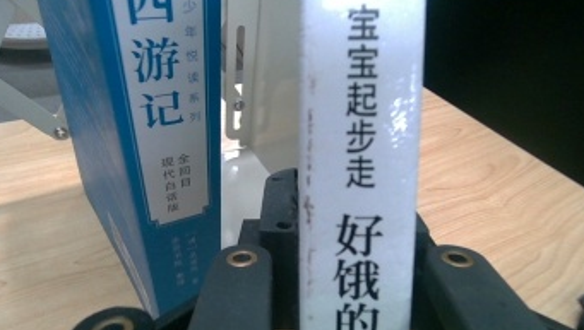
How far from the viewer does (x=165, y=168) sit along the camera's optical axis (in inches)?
4.24

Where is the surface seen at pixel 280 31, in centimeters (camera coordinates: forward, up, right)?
(25.8, 9.1, -0.8)

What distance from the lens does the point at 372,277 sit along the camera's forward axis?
0.217ft

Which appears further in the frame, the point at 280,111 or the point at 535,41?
the point at 535,41

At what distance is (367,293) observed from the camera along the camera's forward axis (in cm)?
6.6

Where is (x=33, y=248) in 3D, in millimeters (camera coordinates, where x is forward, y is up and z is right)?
(240, -56, -171)

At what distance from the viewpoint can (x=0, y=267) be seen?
22.7 centimetres

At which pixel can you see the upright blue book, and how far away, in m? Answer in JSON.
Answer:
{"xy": [143, 103], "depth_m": 0.093}

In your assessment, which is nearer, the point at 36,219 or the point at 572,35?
the point at 36,219

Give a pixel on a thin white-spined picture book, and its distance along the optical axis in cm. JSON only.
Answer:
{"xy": [362, 146], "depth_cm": 6.3}

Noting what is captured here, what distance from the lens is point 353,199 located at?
64 mm

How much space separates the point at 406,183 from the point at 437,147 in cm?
36.0

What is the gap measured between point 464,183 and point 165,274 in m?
0.305

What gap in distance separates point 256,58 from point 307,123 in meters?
0.247

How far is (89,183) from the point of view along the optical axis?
0.235 metres

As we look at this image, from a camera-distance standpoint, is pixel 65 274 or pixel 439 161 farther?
pixel 439 161

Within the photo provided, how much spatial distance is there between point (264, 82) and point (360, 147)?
0.241 m

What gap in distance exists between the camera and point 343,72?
0.061m

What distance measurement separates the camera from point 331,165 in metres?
0.064
